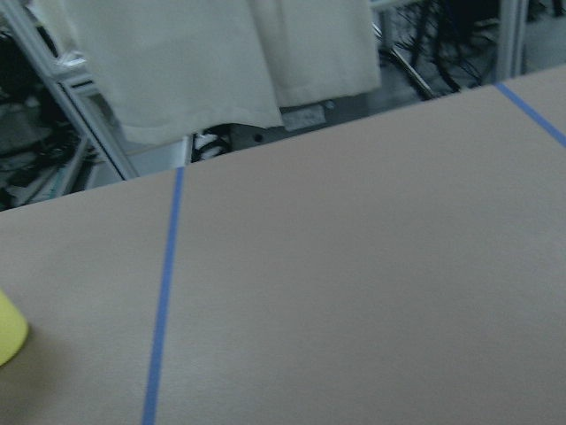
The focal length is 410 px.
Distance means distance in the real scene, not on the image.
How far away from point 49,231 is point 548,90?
65.0cm

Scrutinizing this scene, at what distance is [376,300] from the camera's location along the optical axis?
0.33 m

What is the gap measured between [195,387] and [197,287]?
0.10m

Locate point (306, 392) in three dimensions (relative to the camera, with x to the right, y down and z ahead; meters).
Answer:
(0.016, 0.124, 0.285)

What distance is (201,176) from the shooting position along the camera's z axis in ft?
1.79

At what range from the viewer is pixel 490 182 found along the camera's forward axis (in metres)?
0.40

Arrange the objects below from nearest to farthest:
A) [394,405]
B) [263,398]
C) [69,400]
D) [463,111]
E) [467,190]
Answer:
[394,405] → [263,398] → [69,400] → [467,190] → [463,111]

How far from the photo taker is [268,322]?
1.111 feet

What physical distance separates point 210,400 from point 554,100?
492 mm

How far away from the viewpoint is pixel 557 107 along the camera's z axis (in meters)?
0.47

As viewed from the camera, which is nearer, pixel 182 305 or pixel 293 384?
pixel 293 384

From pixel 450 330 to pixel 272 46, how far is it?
1.611 feet

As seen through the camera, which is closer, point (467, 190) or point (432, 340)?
point (432, 340)

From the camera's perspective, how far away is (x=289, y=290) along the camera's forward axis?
14.15 inches

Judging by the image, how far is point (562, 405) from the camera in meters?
0.24

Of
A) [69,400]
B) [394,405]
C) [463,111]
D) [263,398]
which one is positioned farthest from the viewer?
[463,111]

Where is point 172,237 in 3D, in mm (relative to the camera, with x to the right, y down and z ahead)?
(-125, 26, 461)

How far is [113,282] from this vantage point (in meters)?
0.43

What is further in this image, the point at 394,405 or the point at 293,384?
the point at 293,384

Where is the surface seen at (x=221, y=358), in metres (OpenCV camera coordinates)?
(-0.049, 0.114, 0.324)

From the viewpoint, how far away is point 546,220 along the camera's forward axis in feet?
1.14

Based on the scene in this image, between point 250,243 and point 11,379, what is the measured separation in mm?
243

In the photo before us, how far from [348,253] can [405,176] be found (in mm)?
123
